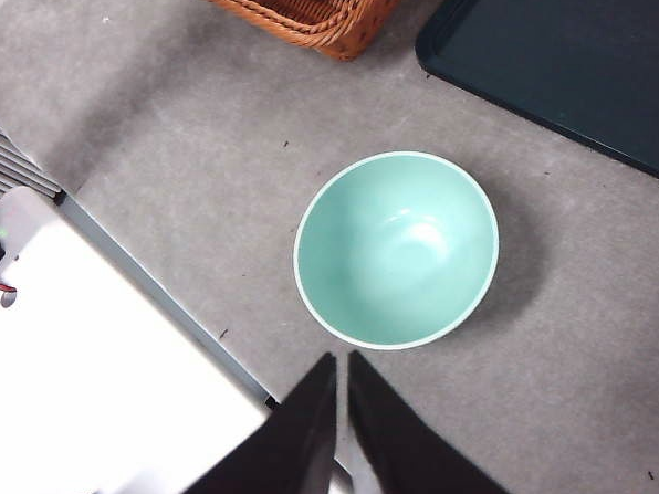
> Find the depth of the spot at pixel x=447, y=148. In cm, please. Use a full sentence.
The spot at pixel x=447, y=148 has a depth from the camera of 35.3 centimetres.
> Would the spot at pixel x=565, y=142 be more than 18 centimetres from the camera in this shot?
Yes.
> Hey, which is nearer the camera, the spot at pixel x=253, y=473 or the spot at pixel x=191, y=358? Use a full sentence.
Comparing the spot at pixel x=253, y=473 and the spot at pixel x=191, y=358, the smaller distance from the camera belongs to the spot at pixel x=253, y=473.
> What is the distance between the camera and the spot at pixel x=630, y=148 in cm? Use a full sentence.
The distance between the lens and the spot at pixel x=630, y=148 is 30.3 centimetres.
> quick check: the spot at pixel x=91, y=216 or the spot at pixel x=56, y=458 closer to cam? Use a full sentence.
Comparing the spot at pixel x=91, y=216 with the spot at pixel x=56, y=458, the nearer to the camera is the spot at pixel x=56, y=458.
